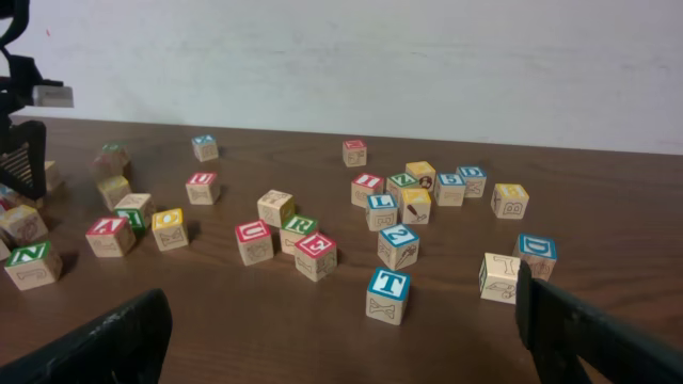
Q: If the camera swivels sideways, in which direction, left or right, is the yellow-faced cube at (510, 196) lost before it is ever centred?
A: left
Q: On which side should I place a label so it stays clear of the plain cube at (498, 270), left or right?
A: left
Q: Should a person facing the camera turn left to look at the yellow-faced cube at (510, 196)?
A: yes
